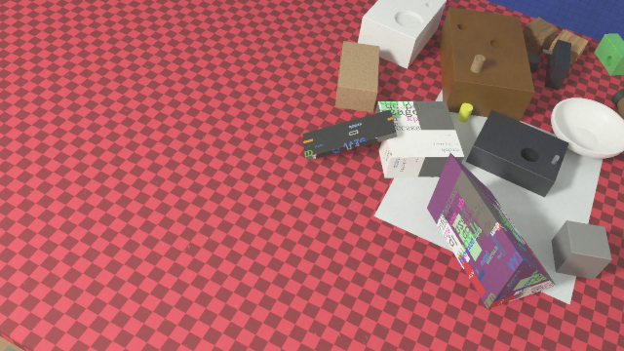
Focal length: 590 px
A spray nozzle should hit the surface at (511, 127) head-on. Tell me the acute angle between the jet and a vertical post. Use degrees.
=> 0 deg.
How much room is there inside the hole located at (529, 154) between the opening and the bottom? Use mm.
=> 21 mm.
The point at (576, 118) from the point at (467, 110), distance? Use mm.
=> 185 mm.
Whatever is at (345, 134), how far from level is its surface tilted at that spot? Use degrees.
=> 22 deg.
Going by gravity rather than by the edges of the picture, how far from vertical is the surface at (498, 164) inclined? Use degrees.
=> 1 deg.
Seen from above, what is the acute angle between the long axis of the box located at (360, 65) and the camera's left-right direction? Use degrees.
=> 84 deg.
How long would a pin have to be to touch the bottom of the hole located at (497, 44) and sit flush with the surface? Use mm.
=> 6 mm.
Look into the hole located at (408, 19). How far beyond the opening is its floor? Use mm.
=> 7 mm.
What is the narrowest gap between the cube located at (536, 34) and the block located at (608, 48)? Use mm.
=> 83 mm.
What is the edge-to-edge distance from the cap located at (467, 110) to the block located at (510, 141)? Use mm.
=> 26 mm.
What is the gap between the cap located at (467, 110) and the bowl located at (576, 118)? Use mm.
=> 118 mm.
